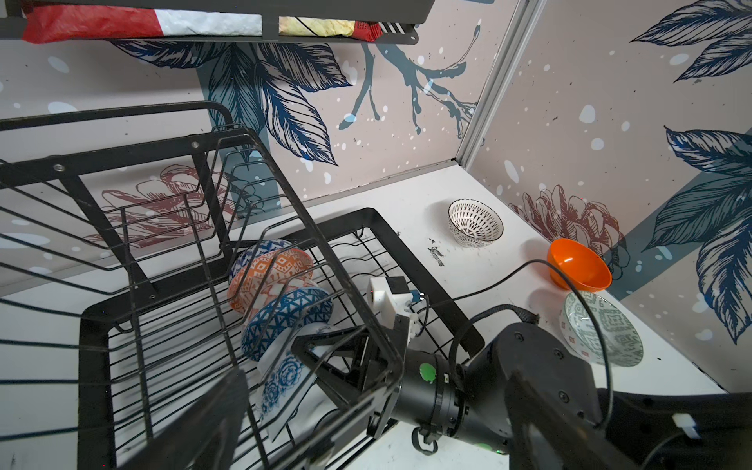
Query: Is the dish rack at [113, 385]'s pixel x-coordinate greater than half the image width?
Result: no
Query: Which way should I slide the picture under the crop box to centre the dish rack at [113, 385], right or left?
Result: right
